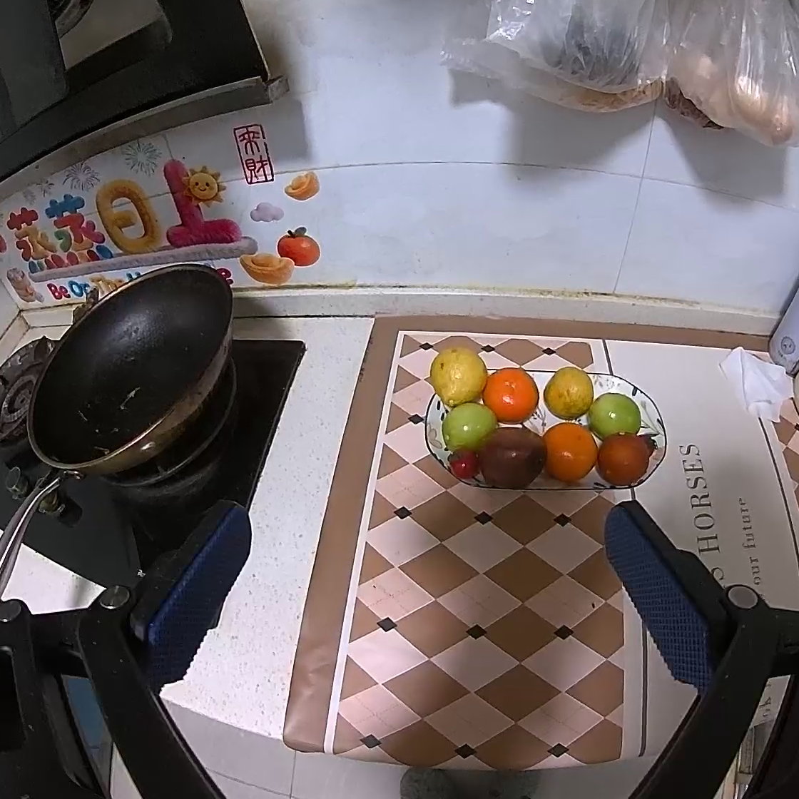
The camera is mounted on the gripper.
Which direction, right or left, would a robot push the black wok to get it to the dark brown fruit at <513, 457>?
Right.
Based on the photo, is the dark brown fruit at <513, 457> too wide to grip with fingers that open to 150 mm?
No.
quick one: does the black wok move right or left to get to the yellow lemon?
Right.
